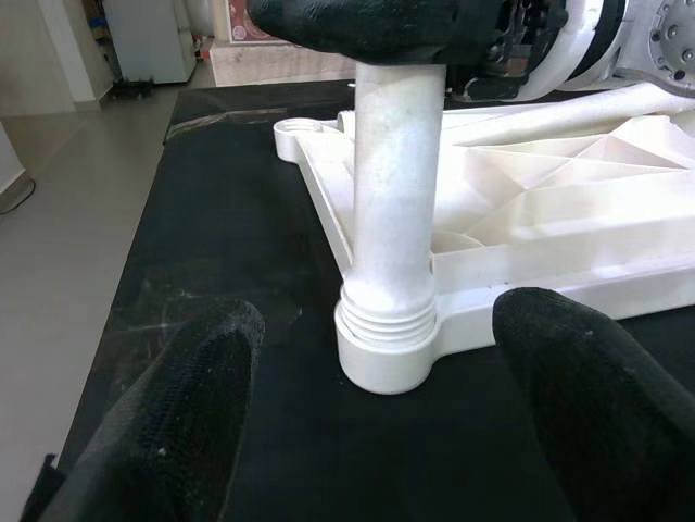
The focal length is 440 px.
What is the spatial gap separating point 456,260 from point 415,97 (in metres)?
0.11

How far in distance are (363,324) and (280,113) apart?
498 mm

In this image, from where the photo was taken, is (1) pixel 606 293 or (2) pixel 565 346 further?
(1) pixel 606 293

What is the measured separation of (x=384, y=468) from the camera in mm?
216

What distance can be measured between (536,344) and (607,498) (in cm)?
2.7

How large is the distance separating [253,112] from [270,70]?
1.965 ft

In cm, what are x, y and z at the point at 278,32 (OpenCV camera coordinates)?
(-2.4, -7.6, 14.6)

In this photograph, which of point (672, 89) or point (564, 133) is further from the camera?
point (564, 133)

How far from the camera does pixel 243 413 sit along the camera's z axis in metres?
0.09

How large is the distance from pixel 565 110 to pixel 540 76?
0.37 m

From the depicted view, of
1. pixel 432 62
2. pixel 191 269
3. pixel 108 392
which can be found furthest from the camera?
pixel 191 269

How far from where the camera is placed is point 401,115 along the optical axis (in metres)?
0.18

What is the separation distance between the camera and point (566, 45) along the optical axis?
0.551ft

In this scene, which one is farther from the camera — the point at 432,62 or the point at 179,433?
the point at 432,62

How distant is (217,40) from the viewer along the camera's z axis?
3.834 feet

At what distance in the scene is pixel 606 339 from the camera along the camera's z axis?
71 mm

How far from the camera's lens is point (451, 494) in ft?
0.67

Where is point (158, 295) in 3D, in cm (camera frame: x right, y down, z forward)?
(-14.0, 2.4, 32.5)

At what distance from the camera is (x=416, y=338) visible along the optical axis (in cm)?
24.1

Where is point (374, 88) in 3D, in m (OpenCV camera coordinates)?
(0.010, -0.068, 0.173)

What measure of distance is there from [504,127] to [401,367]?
340 millimetres

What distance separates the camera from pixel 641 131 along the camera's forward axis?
0.48 m

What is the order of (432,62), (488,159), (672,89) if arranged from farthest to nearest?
(488,159) → (672,89) → (432,62)
